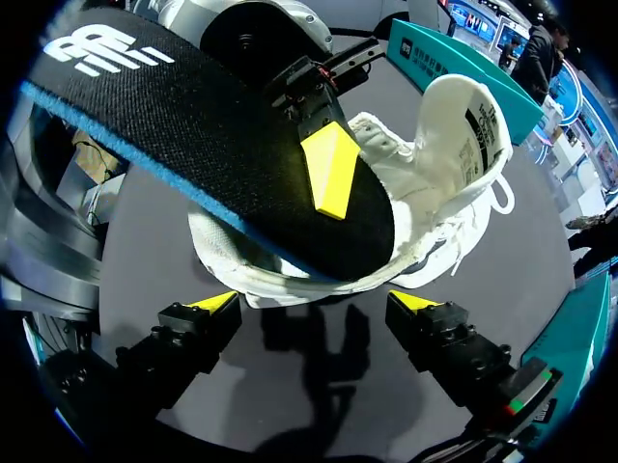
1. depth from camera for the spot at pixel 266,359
15.5 centimetres
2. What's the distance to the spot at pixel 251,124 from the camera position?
6.8 centimetres
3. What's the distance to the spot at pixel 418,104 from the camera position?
32.0 centimetres
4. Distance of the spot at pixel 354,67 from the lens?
10.4 centimetres
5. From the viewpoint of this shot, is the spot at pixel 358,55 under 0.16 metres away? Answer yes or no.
yes
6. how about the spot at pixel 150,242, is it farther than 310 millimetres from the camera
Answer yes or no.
no
